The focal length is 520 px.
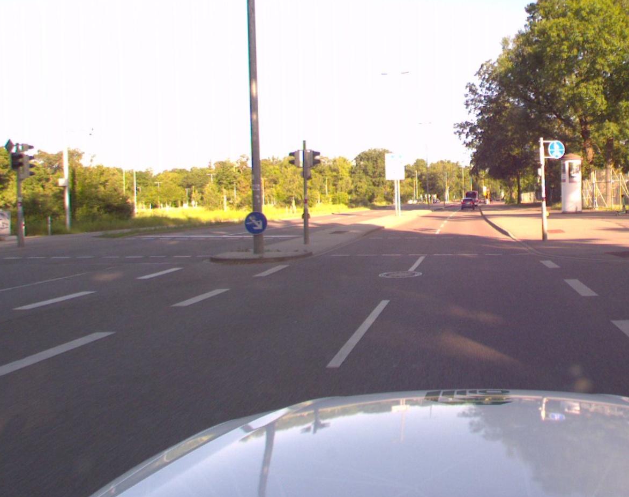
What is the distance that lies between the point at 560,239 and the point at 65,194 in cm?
2944

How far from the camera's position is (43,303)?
9.64 meters

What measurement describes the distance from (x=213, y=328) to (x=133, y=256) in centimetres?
1087

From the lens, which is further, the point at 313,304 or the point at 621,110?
the point at 621,110

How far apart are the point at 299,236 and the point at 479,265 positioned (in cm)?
1268

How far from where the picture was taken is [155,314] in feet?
26.8

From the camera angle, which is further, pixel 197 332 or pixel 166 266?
pixel 166 266

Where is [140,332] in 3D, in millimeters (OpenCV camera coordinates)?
(-1887, 932, 7013)

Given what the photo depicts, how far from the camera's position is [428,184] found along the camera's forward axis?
235ft

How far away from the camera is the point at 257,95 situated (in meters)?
14.2

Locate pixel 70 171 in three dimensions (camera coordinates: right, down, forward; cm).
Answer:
(-1373, -474, 3594)

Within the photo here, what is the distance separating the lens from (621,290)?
7023 mm

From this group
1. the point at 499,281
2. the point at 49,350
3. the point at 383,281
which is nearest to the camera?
the point at 49,350

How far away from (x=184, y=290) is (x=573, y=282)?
6785 millimetres

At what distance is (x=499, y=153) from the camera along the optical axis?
62.6 metres

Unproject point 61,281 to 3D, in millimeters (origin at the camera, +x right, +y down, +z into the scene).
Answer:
(-4687, 558, 12145)

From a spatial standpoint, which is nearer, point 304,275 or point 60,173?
point 304,275

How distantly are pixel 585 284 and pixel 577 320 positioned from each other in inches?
97.0

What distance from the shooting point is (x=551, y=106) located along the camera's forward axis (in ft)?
153

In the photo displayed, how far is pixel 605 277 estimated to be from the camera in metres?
8.19

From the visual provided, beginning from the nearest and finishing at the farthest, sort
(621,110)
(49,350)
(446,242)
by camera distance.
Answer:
(49,350), (446,242), (621,110)

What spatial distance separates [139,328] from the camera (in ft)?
23.9

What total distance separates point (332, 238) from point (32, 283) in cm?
1056
